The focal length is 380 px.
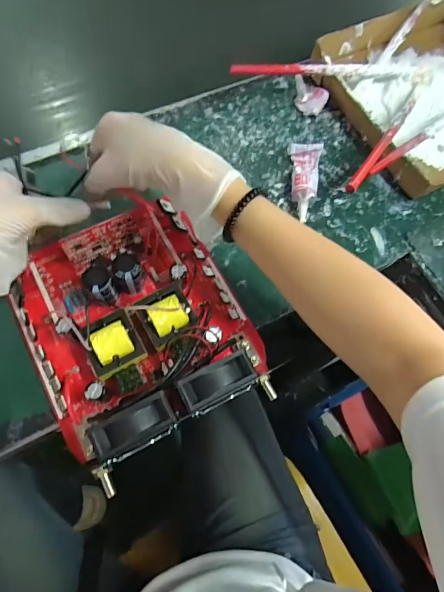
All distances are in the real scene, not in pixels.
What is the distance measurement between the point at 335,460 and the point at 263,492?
362 mm

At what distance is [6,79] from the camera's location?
86.2cm

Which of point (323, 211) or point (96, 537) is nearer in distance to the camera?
point (323, 211)

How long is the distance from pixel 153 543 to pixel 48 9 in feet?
3.544

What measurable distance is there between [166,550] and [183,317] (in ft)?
1.351

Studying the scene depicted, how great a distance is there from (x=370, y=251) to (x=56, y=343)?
32.0 cm

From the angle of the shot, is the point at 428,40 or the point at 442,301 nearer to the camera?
the point at 442,301

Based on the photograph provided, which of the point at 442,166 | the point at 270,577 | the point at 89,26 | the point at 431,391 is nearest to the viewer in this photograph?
the point at 431,391

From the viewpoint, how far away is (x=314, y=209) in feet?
1.336

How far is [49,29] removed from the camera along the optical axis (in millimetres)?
864

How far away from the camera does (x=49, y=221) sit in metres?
0.303

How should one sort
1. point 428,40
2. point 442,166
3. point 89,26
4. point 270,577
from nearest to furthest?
point 270,577, point 442,166, point 428,40, point 89,26

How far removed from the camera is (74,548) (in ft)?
1.606

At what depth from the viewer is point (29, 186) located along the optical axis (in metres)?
0.343

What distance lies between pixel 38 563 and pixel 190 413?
360mm

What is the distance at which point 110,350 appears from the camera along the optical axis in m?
0.309

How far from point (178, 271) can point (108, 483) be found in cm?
18.0

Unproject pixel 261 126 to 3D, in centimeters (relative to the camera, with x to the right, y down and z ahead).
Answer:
(4.5, -19.3, 43.4)

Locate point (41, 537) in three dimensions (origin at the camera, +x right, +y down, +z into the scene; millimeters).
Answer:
(-231, 310, 488)

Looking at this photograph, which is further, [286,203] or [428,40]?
[428,40]

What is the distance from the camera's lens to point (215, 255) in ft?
1.255

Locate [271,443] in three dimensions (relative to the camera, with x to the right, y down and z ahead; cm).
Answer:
(7.0, 20.8, 53.5)

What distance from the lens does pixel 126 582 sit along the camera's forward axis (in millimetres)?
451
